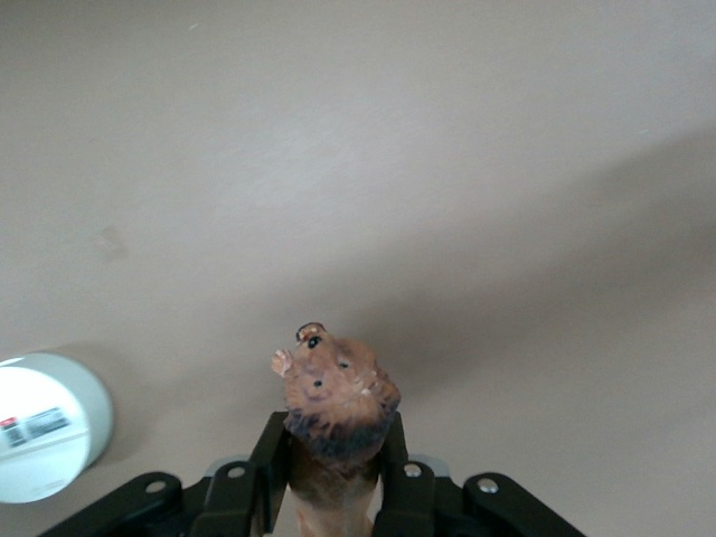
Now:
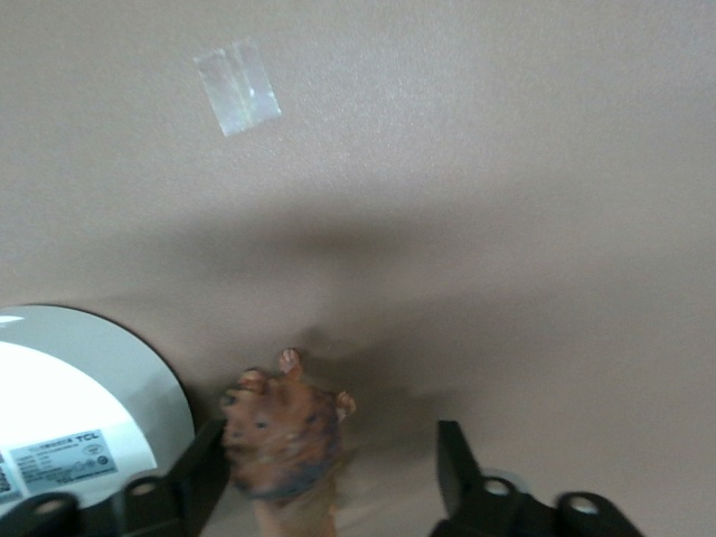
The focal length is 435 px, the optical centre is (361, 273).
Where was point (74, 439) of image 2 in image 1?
[49, 410]
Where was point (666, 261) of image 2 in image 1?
[330, 299]
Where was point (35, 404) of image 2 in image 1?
[30, 395]
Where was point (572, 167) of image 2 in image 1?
[269, 261]
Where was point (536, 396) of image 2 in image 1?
[280, 374]
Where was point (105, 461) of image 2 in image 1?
[63, 420]
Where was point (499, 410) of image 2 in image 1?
[262, 383]
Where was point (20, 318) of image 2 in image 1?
[23, 359]
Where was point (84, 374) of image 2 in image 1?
[48, 378]
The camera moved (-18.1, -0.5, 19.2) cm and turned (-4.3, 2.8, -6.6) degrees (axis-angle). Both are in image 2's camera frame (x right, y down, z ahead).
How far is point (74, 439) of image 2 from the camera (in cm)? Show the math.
Same point in image 1: (49, 410)
Lens distortion: small
Without the rotation = (49, 410) rotated by (4.3, -2.8, 6.6) degrees = (9, 341)
Disparity in y = 341 − 439 = -98 px
Pixels from centre = 341 − 273 = 68 px
Depth = (focal length × move down − pixels from centre × move ahead) ÷ disparity = (435 × (-0.5) − 68 × 19.2) ÷ (-98) = (-217.5 − 1305.6) ÷ (-98) = -1523.1 ÷ (-98) = 15.5 cm
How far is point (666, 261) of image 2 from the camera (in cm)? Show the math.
Same point in image 1: (330, 299)
Lens distortion: small
Without the rotation = (330, 299) rotated by (4.3, -2.8, 6.6) degrees = (308, 261)
Disparity in x = 308 − 666 = -358 px
Pixels from centre = 308 − 361 = -53 px
Depth = (focal length × move right − pixels from centre × move ahead) ÷ disparity = (435 × (-18.1) − (-53) × 19.2) ÷ (-358) = (-7873.5 − (-1017.6)) ÷ (-358) = -6855.9 ÷ (-358) = 19.2 cm
